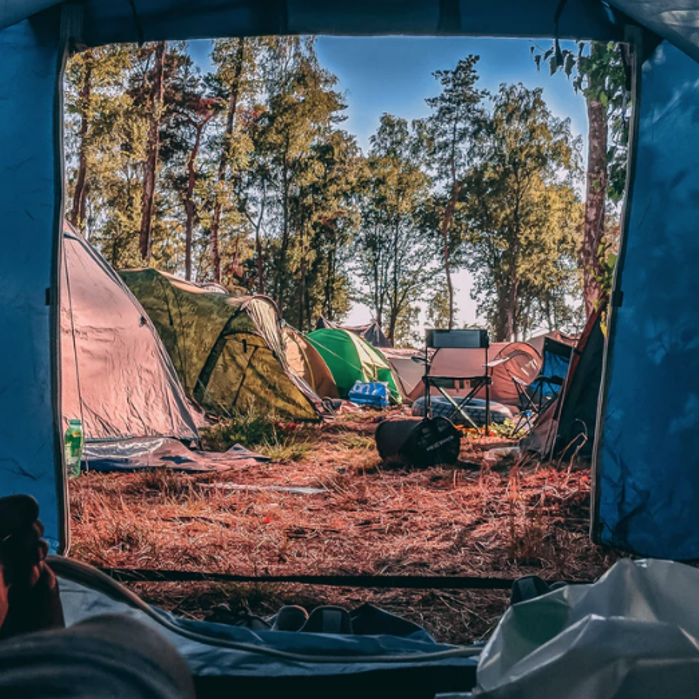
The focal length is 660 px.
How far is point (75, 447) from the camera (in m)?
4.12
